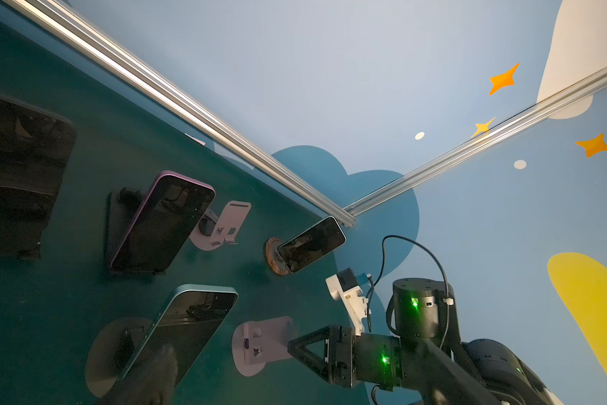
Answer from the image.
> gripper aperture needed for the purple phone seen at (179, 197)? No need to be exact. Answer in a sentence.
Edge to edge, the purple phone seen at (179, 197) spans 3 inches.
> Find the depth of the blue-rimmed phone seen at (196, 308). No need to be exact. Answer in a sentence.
From the lens, the blue-rimmed phone seen at (196, 308) is about 9 inches away.
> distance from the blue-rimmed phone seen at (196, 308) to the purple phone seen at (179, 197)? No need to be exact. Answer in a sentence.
As the crow flies, the blue-rimmed phone seen at (196, 308) to the purple phone seen at (179, 197) is 5 inches.
